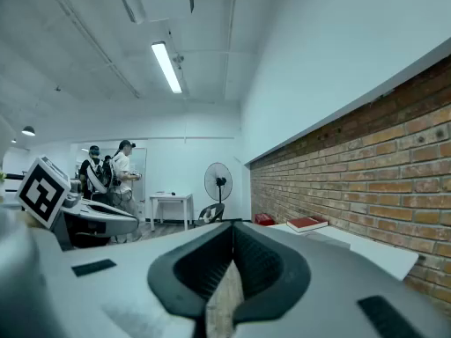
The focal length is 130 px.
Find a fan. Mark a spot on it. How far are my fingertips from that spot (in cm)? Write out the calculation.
Where the fingertips would meet: pixel (228, 215), depth: about 10.7 cm
Fan: pixel (217, 176), depth: about 261.8 cm
Ahead = object depth - fingertip depth = 261.8 - 10.7 = 251.1 cm
Right of the fingertips: about -37.6 cm
Down from the fingertips: about 41.7 cm
Straight-line distance = sqrt(ahead^2 + right^2 + down^2) = sqrt(251.1^2 + (-37.6)^2 + 41.7^2) = 257.3 cm
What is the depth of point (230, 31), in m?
1.54
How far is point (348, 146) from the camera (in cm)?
62.3
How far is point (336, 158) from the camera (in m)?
0.71
